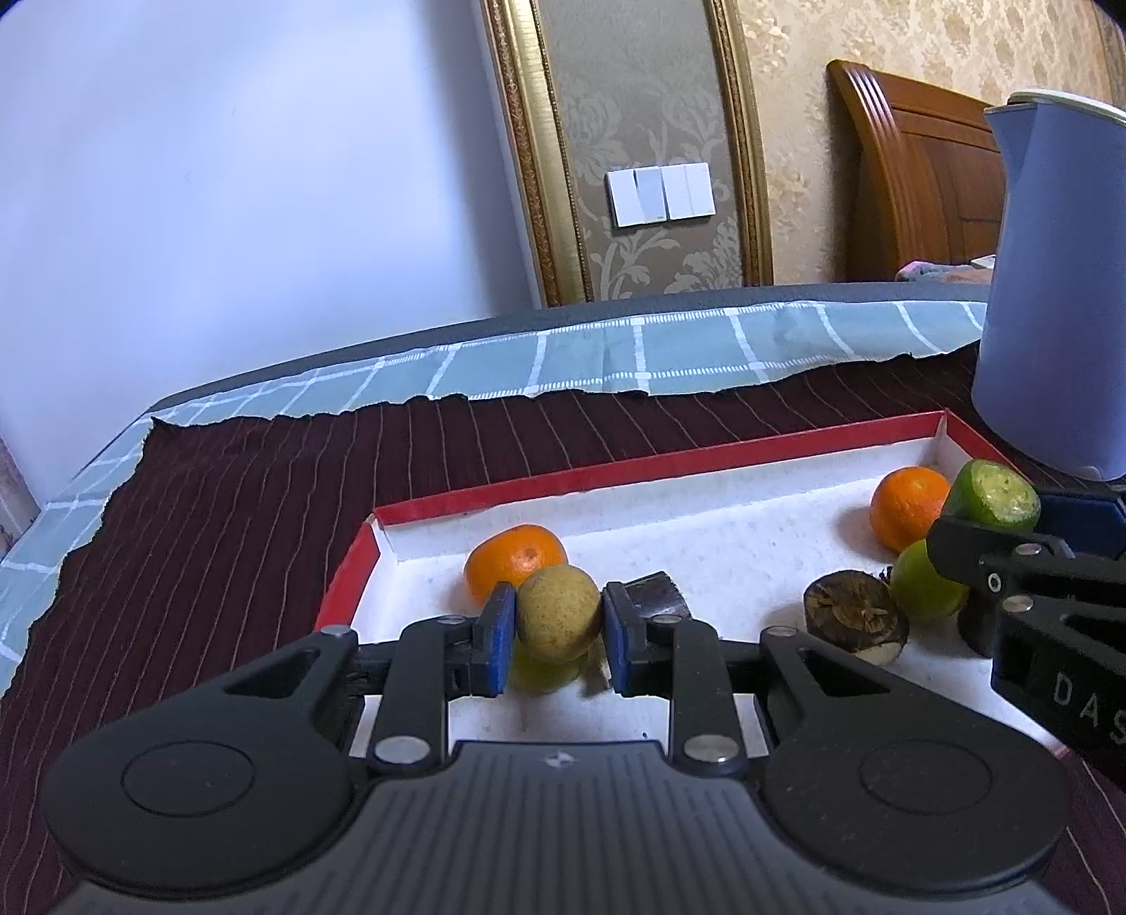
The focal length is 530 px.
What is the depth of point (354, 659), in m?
0.091
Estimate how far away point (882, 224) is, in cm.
76.8
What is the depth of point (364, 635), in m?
0.210
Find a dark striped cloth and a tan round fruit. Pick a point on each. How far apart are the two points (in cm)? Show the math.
Dark striped cloth: at (209, 564), depth ~ 29.0 cm
Tan round fruit: at (557, 602), depth ~ 14.2 cm
Difference across the image ~ 23.2 cm
Depth difference = 29.0 - 14.2 = 14.8 cm
Straight-line distance = sqrt(difference across the image**2 + depth difference**2) = sqrt(23.2**2 + 14.8**2) = 27.5 cm
